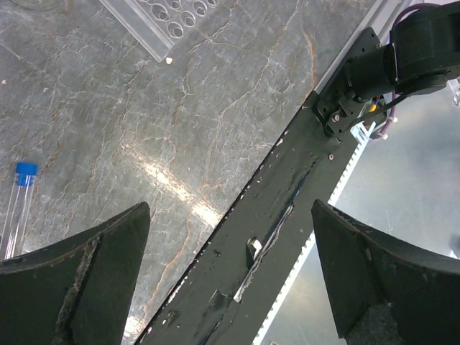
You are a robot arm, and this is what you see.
How far away from the fingertips is the blue cap at x=24, y=168?
Answer:
Roughly 16.7 cm.
